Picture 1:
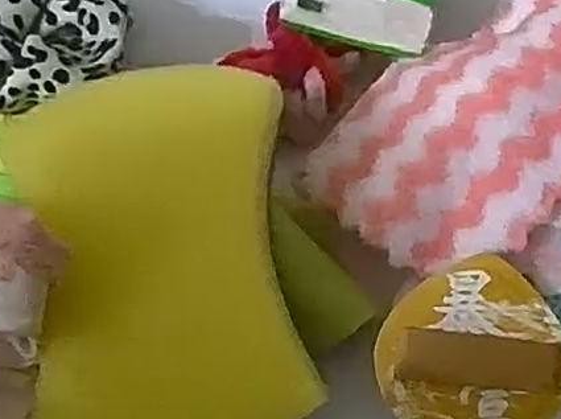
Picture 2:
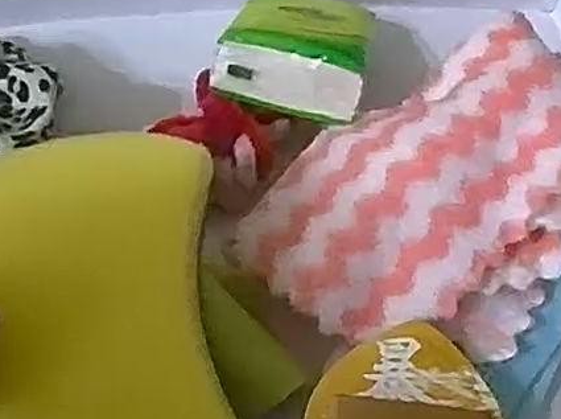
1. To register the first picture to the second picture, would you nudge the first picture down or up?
down
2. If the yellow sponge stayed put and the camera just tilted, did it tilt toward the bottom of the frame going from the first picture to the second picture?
no
